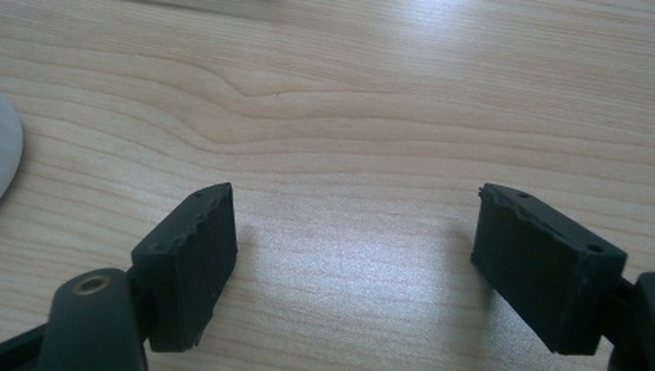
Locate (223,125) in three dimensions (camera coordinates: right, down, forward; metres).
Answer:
(-0.041, -0.023, 0.132)

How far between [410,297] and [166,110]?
11.6cm

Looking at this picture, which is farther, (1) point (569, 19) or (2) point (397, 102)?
(1) point (569, 19)

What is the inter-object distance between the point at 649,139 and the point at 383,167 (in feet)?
0.347

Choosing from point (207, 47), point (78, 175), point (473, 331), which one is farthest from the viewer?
point (207, 47)

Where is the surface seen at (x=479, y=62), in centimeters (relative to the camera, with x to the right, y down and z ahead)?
(6.8, -5.4, 14.9)

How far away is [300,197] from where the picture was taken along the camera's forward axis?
4.66 inches

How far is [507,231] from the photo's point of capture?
79 mm

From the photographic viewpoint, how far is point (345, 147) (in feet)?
0.420

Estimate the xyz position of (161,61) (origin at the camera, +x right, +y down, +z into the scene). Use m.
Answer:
(-0.074, -0.055, 0.149)

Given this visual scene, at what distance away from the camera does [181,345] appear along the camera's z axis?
66 mm

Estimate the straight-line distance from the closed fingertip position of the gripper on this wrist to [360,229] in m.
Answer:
0.009

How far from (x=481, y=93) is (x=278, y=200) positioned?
0.314 feet

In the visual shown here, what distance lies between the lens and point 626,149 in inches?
5.06

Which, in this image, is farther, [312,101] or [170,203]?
[312,101]

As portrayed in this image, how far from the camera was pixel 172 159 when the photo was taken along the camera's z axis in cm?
12.5

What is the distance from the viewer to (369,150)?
5.03 inches

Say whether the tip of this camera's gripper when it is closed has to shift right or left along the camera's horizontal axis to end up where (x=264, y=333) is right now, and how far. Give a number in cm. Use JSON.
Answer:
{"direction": "left", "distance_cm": 2.7}

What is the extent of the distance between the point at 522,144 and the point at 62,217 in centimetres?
16.9

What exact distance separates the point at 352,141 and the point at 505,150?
5.9 centimetres

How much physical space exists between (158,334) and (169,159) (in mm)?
75

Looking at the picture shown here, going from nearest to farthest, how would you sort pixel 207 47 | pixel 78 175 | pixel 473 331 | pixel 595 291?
pixel 595 291 → pixel 473 331 → pixel 78 175 → pixel 207 47

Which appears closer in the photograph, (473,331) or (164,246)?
(164,246)

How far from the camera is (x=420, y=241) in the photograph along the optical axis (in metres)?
0.111

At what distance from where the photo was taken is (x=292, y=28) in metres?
0.158

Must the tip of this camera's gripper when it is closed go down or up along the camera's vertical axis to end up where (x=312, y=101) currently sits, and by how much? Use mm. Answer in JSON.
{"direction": "up", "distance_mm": 41}

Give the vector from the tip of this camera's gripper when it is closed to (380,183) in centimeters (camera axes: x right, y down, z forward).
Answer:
(1.1, -0.7, 0.9)
